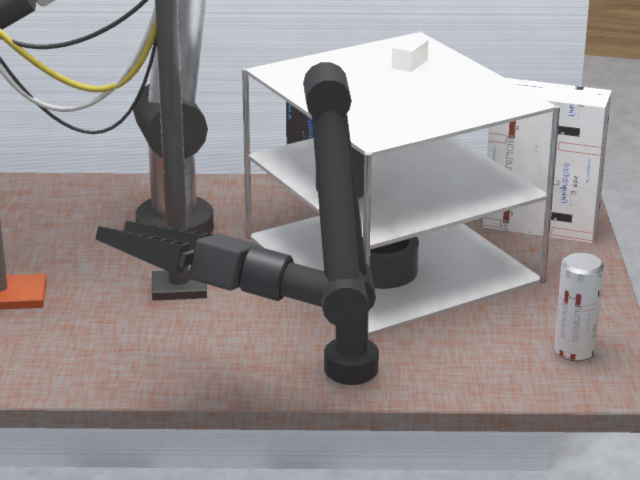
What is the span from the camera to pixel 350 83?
2091mm

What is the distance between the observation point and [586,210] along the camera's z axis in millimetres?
2226

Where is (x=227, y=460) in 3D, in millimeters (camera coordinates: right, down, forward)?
(-183, 436, 3034)

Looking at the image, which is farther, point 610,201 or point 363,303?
point 610,201

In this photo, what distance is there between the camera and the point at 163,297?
6.876 feet

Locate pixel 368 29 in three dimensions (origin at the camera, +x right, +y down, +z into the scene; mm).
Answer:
(82, -358, 2608)

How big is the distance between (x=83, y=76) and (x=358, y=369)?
985 millimetres

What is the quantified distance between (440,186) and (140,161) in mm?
792

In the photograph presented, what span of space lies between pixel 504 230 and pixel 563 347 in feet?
1.175

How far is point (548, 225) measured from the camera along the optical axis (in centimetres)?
210.0

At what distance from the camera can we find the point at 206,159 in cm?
272.6

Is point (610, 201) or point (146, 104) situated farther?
point (610, 201)

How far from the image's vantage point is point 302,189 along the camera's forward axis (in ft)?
6.878

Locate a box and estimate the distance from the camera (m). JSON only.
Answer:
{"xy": [572, 165], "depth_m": 2.201}

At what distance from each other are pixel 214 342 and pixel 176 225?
0.570 ft

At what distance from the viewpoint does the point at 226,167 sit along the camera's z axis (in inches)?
107.58

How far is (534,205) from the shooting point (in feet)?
7.376

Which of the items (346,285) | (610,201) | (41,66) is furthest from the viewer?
(610,201)
